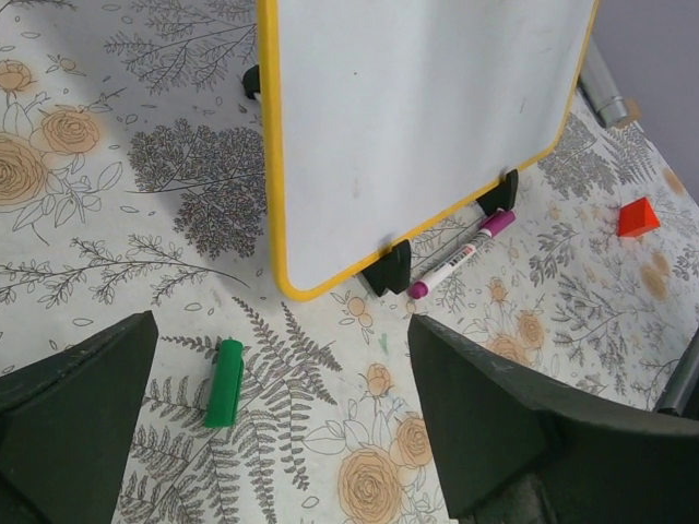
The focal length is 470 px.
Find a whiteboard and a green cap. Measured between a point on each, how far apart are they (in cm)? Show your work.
Whiteboard: at (417, 87), depth ≈ 24.0 cm
Green cap: at (227, 376), depth ≈ 21.8 cm
Offset across the image ≈ 17.1 cm
Depth offset = 24.0 - 21.8 = 2.2 cm
Straight-line distance = √(offset across the image² + depth offset²) = √(17.1² + 2.2²) = 17.2 cm
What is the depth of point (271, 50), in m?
0.167
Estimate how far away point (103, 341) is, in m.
0.115
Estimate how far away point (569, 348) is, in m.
0.361
